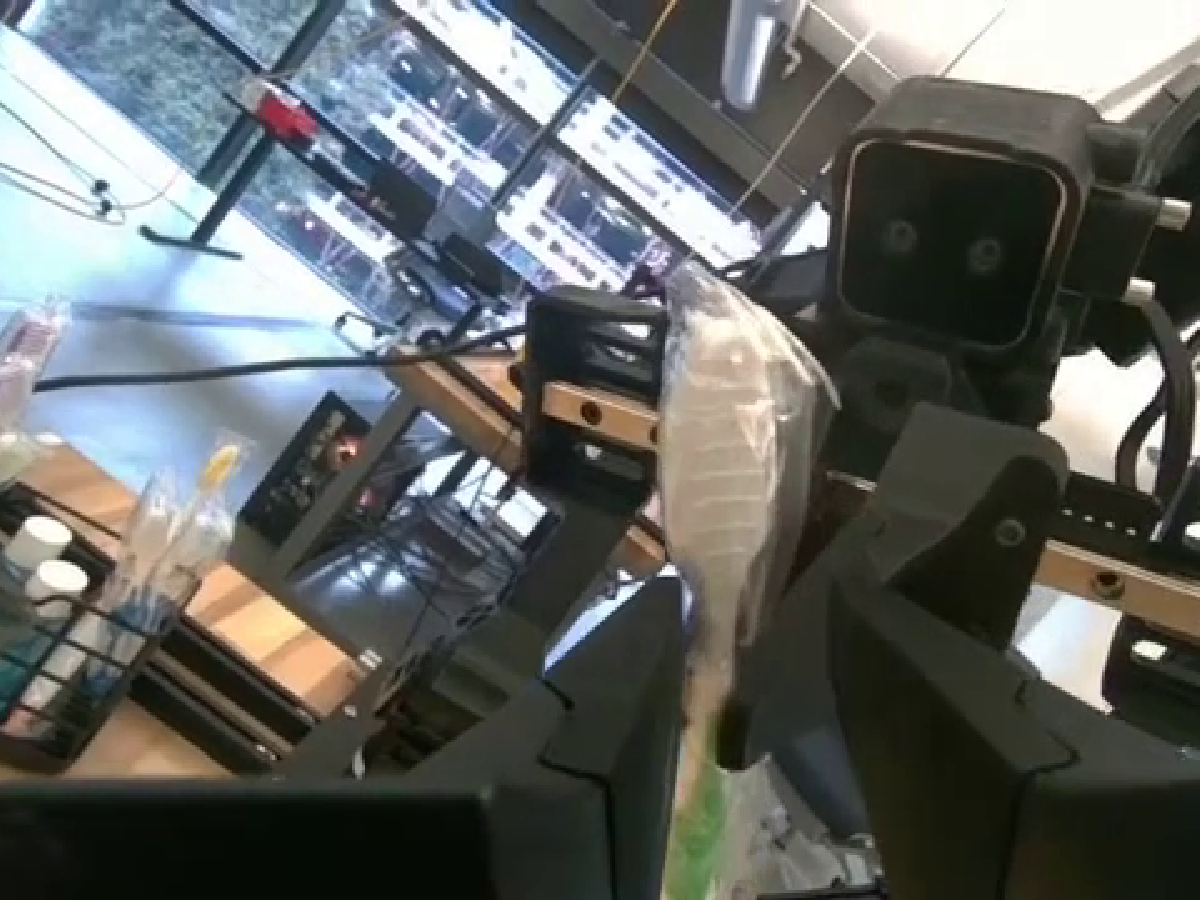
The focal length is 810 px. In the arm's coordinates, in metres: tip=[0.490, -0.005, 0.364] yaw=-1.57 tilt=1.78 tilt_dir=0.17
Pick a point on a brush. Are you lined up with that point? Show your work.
Brush: pixel (718, 476)
Spot straight below the gripper: (764, 598)
Offset right in the image ≈ -0.016 m
Offset up in the image ≈ -0.009 m (measured in the arm's xy plane; from this camera angle, the point appears above the landing spot)
Image right, in the arm's axes = (cos(yaw), sin(yaw)) = (cos(-1.57), sin(-1.57)) = (0.001, -1.000)
Image up, in the arm's axes = (-sin(yaw), cos(yaw)) = (1.000, 0.001)
Move = offset right × image right + offset up × image up = -0.016 × (0.001, -1.000) + (-0.009) × (1.000, 0.001) = (-0.009, 0.016) m
Goal = tip + move = (0.490, -0.005) + (-0.009, 0.016) = (0.481, 0.011) m
Distance to move = √((-0.009)² + 0.016²) = 0.018 m
Lined up (within 0.02 m)? 0.018 < 0.02, so yes
